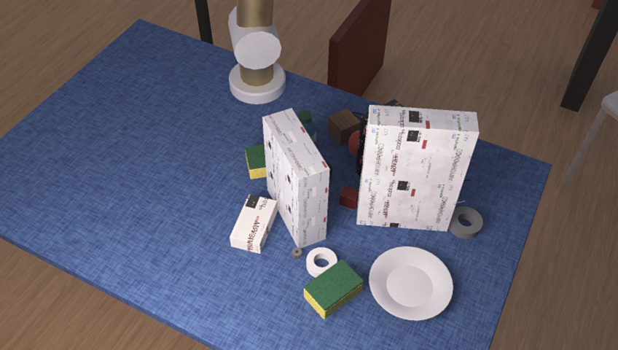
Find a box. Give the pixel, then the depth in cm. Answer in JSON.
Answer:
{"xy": [414, 166], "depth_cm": 108.3}

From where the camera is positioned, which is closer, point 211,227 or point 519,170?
point 211,227

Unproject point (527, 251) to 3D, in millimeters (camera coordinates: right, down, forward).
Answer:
(830, 292, 2291)

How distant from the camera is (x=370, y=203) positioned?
1.179 m

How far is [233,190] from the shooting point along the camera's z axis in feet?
4.231

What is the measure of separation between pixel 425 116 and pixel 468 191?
335mm

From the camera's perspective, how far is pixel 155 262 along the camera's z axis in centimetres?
117.4

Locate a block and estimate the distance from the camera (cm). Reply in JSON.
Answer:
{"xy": [342, 126], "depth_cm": 134.1}

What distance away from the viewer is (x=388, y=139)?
103.5 centimetres

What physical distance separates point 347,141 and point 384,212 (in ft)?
0.795

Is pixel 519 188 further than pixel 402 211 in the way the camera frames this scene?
Yes

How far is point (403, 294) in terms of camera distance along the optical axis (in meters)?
1.130

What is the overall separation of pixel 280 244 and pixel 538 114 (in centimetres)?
195.7

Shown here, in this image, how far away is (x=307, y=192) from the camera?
1.066m

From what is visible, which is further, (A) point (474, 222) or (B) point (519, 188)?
(B) point (519, 188)

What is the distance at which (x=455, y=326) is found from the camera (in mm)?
1095

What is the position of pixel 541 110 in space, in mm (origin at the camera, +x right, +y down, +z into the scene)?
(1072, -298, 2782)

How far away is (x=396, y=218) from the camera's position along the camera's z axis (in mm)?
1208

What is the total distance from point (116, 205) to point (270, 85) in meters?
0.458
